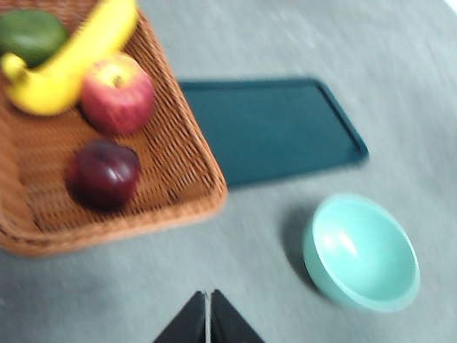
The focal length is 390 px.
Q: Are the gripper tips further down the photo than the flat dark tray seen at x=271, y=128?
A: yes
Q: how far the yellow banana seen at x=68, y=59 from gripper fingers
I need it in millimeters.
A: 341 millimeters
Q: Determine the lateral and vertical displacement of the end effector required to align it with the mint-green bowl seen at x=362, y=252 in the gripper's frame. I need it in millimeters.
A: 176 millimeters right and 136 millimeters down
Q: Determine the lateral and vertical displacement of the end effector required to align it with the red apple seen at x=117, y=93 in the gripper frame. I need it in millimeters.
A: 84 millimeters left and 43 millimeters up
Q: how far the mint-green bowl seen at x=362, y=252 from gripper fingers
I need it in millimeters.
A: 374 millimeters
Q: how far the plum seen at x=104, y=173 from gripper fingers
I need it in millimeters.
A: 223 millimeters
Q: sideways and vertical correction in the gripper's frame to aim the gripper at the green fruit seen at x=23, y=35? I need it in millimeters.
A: 175 millimeters left and 93 millimeters up
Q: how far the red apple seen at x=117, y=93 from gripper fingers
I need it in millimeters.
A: 282 millimeters
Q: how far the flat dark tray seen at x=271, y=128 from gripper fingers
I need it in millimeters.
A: 420 millimeters
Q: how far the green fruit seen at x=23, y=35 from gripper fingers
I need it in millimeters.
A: 359 millimeters
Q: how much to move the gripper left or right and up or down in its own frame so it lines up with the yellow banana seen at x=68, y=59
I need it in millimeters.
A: 137 millimeters left and 72 millimeters up
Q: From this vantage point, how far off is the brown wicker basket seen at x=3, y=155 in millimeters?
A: 329 millimeters
